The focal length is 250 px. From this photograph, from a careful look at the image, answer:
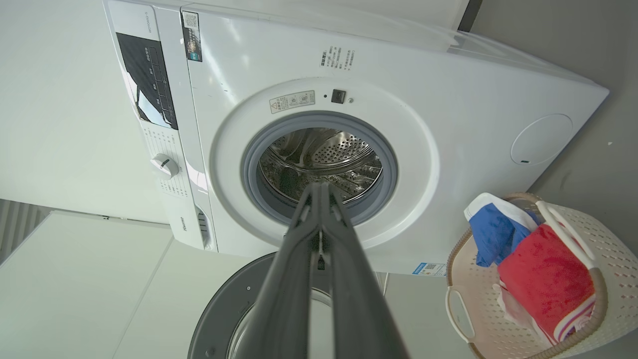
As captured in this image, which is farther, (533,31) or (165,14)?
(533,31)

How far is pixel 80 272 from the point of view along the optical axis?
1409 mm

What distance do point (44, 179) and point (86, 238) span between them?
47.7cm

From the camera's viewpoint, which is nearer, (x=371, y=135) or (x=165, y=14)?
(x=165, y=14)

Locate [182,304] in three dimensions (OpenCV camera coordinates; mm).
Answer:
(-708, 671, 1293)

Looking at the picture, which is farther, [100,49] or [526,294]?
[100,49]

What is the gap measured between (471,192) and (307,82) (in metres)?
0.417

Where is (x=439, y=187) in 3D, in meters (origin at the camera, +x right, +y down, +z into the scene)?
(0.263, 0.021, 0.523)

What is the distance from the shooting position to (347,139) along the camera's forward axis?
34.84 inches

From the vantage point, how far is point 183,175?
0.524 m

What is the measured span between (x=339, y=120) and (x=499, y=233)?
37.0 cm

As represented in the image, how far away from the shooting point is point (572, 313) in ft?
1.155

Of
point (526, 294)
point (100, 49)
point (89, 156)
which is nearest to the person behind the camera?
point (526, 294)

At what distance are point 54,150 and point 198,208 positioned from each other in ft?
4.763

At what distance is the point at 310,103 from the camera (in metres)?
0.430

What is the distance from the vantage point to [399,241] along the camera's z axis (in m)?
0.646

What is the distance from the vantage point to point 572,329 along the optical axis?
358 mm

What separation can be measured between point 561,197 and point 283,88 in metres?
0.589

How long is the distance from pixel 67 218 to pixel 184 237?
1839 millimetres

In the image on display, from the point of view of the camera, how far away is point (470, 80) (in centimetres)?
38.0

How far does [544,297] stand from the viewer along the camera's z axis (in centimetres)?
38.3

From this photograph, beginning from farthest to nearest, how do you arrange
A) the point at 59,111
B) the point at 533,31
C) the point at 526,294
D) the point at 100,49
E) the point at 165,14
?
the point at 59,111
the point at 100,49
the point at 533,31
the point at 526,294
the point at 165,14

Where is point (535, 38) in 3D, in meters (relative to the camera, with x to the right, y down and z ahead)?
(0.539, -0.343, 0.582)
